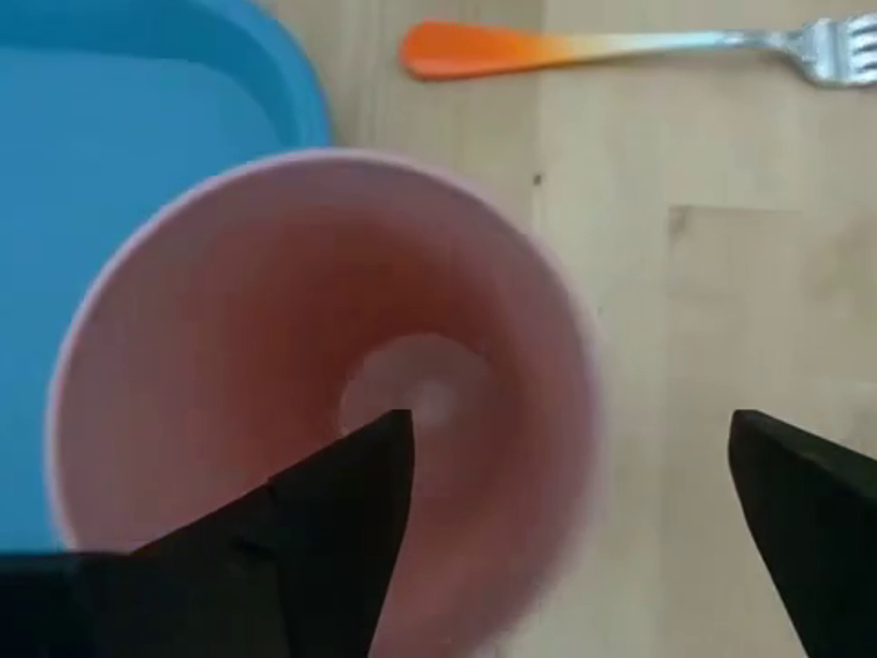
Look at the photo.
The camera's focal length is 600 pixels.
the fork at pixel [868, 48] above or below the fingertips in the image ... above
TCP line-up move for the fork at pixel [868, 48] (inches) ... right by 4.4 / up by 3.0
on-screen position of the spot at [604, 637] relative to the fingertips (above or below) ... below
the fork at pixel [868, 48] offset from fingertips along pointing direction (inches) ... 5.1
